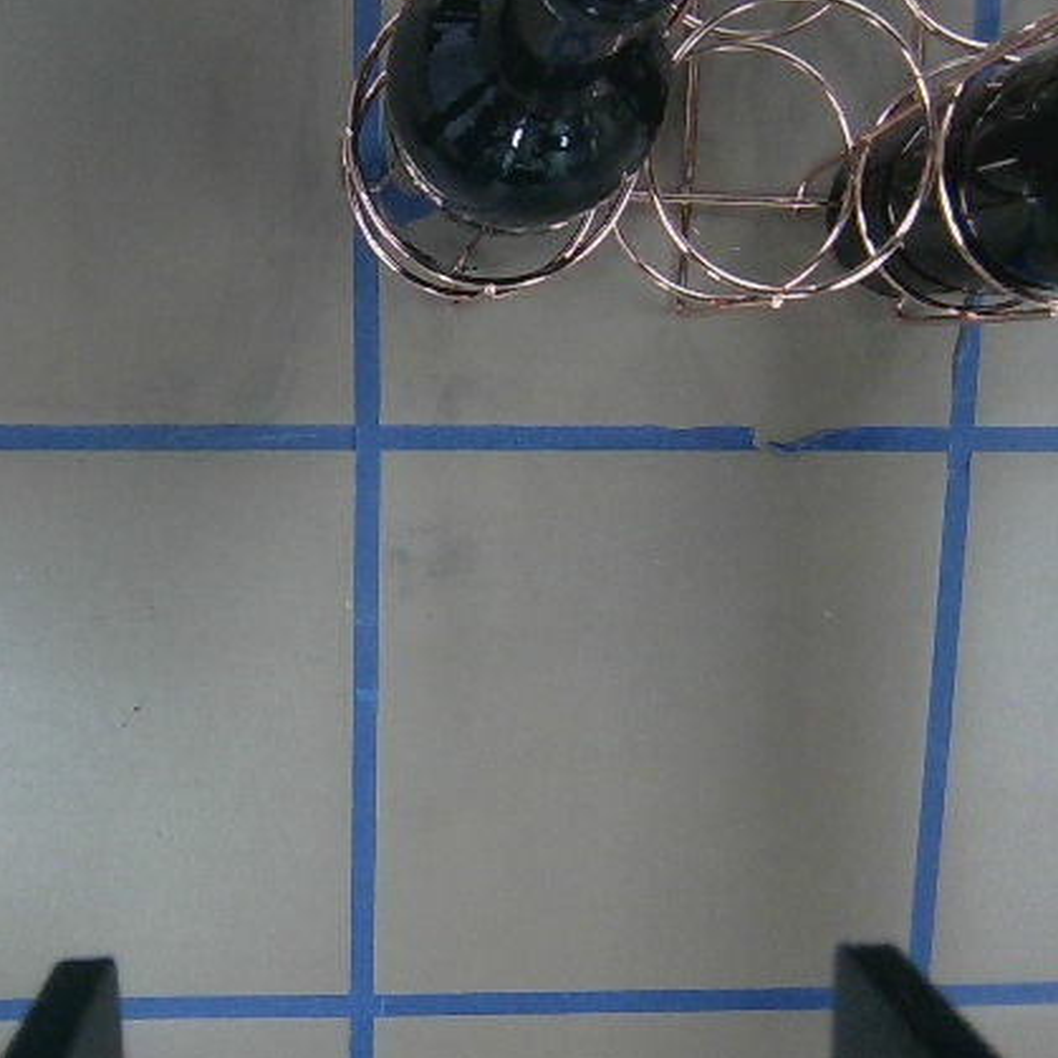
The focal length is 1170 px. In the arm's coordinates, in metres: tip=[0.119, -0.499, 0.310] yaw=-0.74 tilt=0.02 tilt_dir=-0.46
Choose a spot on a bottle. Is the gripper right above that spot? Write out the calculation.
Bottle: at (531, 46)
Where the gripper would land: (396, 624)
Gap right in the picture ≈ 0.023 m
Gap up in the picture ≈ 0.154 m
Picture right, in the arm's axes = (cos(yaw), sin(yaw)) = (cos(-0.74), sin(-0.74)) = (0.738, -0.674)
Picture up, in the arm's axes = (-sin(yaw), cos(yaw)) = (0.674, 0.738)
Move = gap right · picture right + gap up · picture up = 0.023 · (0.738, -0.674) + 0.154 · (0.674, 0.738) = (0.121, 0.098) m
New position = tip + move = (0.119, -0.499) + (0.121, 0.098) = (0.240, -0.401) m
Distance to move = √(0.121² + 0.098²) = 0.156 m
Lined up (within 0.02 m)? 0.156 ≥ 0.02, so no
